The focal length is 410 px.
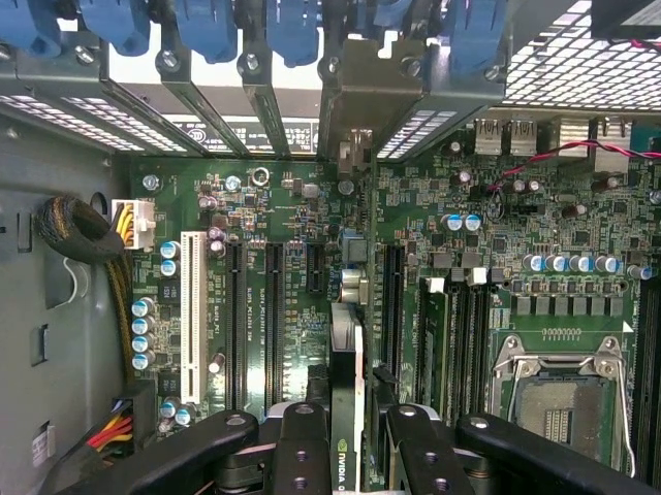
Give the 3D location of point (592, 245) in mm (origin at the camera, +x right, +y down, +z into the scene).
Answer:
(143, -3, 220)

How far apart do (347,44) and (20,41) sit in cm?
7.5

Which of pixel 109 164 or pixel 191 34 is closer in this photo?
pixel 191 34

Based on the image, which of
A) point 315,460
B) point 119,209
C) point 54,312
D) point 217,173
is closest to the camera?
point 315,460

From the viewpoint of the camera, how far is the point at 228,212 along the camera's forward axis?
21.1 cm

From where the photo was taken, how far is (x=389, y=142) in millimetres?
164

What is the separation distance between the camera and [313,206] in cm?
21.2

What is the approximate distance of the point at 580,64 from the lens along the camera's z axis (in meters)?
0.13

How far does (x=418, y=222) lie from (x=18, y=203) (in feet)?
0.57

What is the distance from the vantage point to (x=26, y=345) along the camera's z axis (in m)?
0.14

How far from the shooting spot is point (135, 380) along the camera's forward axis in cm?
21.1

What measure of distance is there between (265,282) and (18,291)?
10.5 cm

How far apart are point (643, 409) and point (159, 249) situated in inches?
10.98

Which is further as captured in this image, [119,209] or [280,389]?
[280,389]

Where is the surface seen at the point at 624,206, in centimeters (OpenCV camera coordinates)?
(16.0, -2.5, 21.9)

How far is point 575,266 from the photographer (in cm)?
21.5

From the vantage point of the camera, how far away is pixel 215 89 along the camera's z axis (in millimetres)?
109

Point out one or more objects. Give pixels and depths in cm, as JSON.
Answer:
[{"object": "motherboard", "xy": [298, 222], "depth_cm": 21.3}, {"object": "gpu", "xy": [348, 361], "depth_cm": 12.0}]
